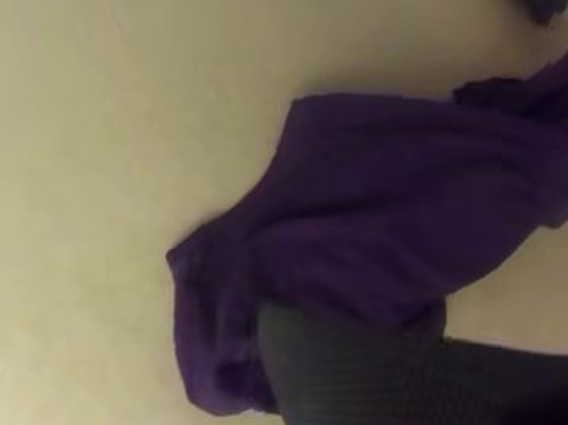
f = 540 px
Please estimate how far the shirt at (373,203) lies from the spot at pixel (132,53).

22.5 centimeters

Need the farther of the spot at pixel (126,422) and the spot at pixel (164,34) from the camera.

the spot at pixel (164,34)

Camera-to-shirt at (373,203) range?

37.5 centimeters

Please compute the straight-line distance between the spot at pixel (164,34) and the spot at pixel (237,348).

26.8 centimeters

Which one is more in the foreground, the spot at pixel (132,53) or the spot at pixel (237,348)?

the spot at pixel (237,348)

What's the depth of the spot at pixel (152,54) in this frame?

41.5 centimeters

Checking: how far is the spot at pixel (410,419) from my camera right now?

6.7 centimeters

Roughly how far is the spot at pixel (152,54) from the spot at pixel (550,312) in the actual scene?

42.8 centimeters

